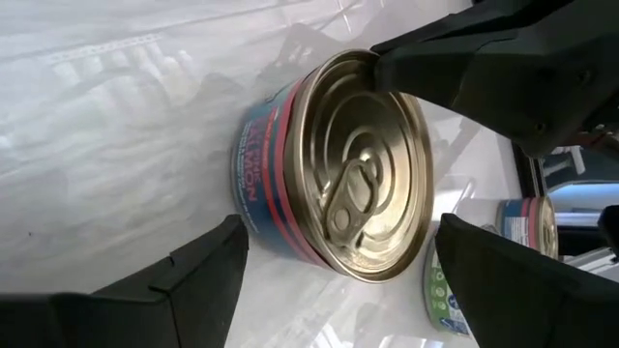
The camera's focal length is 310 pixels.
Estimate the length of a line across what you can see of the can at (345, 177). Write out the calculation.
Actual size ~ 9.1 cm
Edges: (256, 234), (425, 127)
Size in the image = sqrt((425 - 256)**2 + (234 - 127)**2) = 200 px
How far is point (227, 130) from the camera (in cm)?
12.4
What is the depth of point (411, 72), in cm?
12.7
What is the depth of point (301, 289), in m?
0.15
